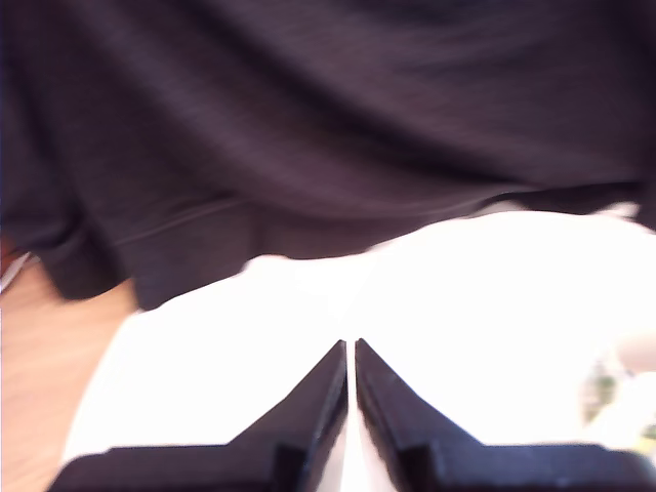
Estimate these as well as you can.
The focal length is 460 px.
How far would I have to move to get from the surface at <306, 391> to the surface at <552, 175> in a straight line? Use inches. Return JSON. Answer: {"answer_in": 19.3}
How far would I have to move to get from the surface at <273, 468> to the surface at <269, 426> in a straight line? Use inches. Return JSON. Answer: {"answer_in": 1.2}
How far would I have to move to get from the surface at <169, 296> to the surface at <370, 375> in a straight line? Use inches. Return JSON. Answer: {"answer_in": 15.9}
